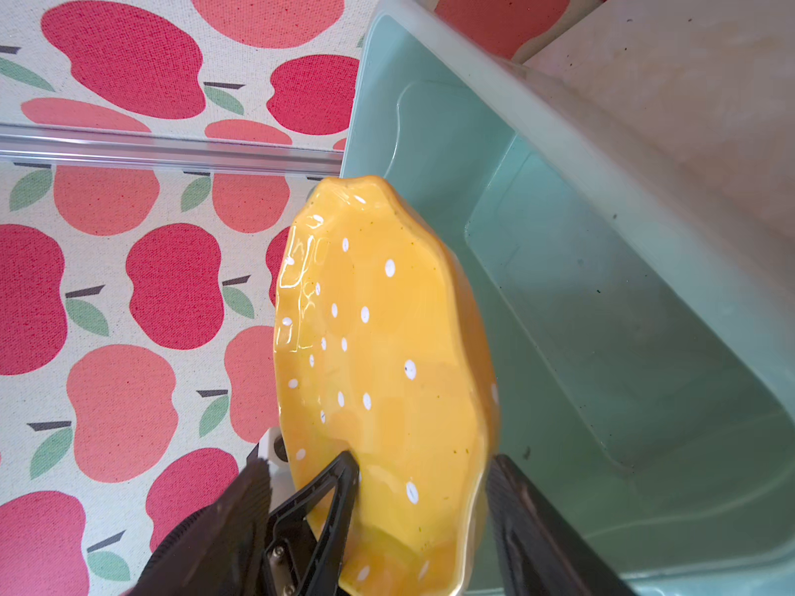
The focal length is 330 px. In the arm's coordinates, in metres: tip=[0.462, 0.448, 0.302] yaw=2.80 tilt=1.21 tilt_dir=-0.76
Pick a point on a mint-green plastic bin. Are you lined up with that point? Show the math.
Mint-green plastic bin: at (681, 377)
Going straight down, the gripper lands at: (486, 442)
Error right in the image ≈ -0.054 m (measured in the arm's xy plane; from this camera angle, the point appears right of the landing spot)
Error up in the image ≈ -0.029 m (measured in the arm's xy plane; from this camera angle, the point appears above the landing spot)
Image right, in the arm's axes = (cos(yaw), sin(yaw)) = (cos(2.80), sin(2.80)) = (-0.942, 0.335)
Image up, in the arm's axes = (-sin(yaw), cos(yaw)) = (-0.335, -0.942)
Move = error right × image right + error up × image up = -0.054 × (-0.942, 0.335) + (-0.029) × (-0.335, -0.942) = (0.061, 0.009) m
Target = tip + move = (0.462, 0.448) + (0.061, 0.009) = (0.523, 0.457) m
Distance to move = √(0.061² + 0.009²) = 0.062 m
Lined up (within 0.02 m)? 0.062 ≥ 0.02, so no
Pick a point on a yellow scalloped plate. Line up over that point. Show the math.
Yellow scalloped plate: at (387, 390)
Going straight down, the gripper lands at: (486, 442)
Error right in the image ≈ -0.059 m
Error up in the image ≈ -0.002 m
Image right, in the arm's axes = (cos(yaw), sin(yaw)) = (cos(2.80), sin(2.80)) = (-0.942, 0.335)
Image up, in the arm's axes = (-sin(yaw), cos(yaw)) = (-0.335, -0.942)
Move = error right × image right + error up × image up = -0.059 × (-0.942, 0.335) + (-0.002) × (-0.335, -0.942) = (0.056, -0.018) m
Target = tip + move = (0.462, 0.448) + (0.056, -0.018) = (0.518, 0.430) m
Distance to move = √(0.056² + (-0.018)²) = 0.059 m
Lined up before moving (within 0.02 m)? 0.059 ≥ 0.02, so no
